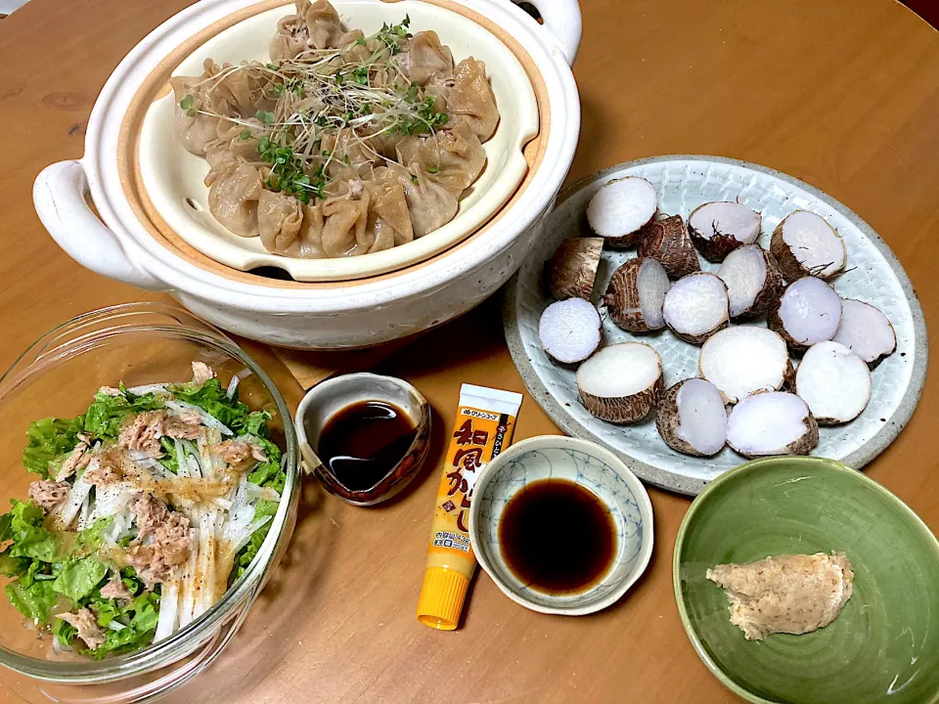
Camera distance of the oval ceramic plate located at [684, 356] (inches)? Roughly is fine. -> ~21 inches.
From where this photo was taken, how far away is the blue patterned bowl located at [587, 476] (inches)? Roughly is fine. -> ~19 inches.
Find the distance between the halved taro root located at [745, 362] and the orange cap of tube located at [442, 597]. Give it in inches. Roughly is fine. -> ~8 inches.
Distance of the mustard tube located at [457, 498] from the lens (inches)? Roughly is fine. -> ~18 inches.
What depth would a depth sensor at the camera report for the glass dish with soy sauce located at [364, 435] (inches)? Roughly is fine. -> ~19 inches.
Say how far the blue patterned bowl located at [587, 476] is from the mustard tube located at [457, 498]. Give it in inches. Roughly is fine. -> ~3 inches.
